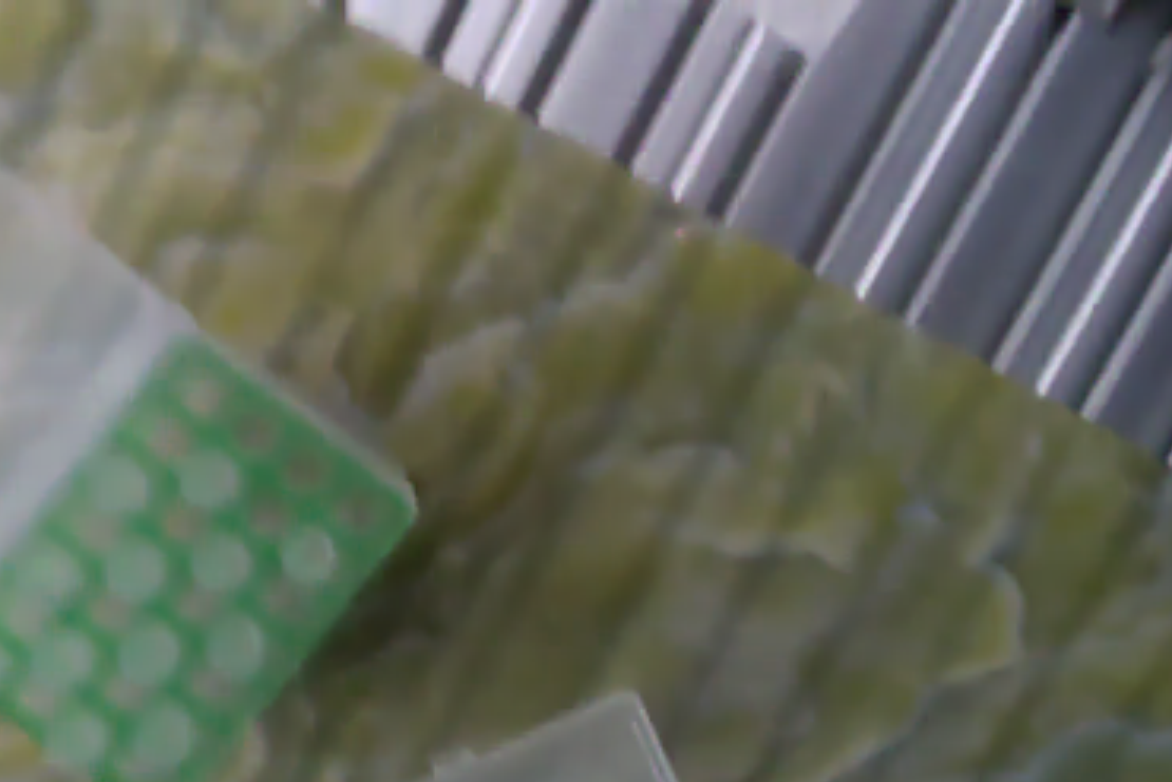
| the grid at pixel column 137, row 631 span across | 3.2in |
